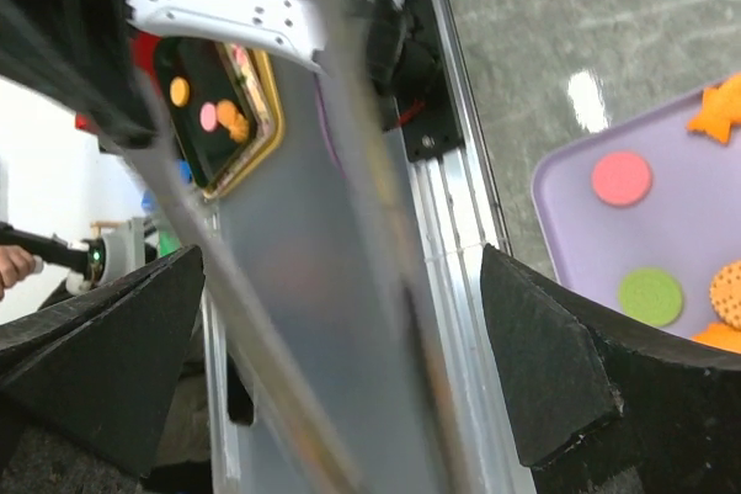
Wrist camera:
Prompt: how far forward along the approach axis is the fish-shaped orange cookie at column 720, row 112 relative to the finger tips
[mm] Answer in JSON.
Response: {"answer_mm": 186}

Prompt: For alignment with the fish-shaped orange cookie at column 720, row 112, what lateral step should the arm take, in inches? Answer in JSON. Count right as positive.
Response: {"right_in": 10.4}

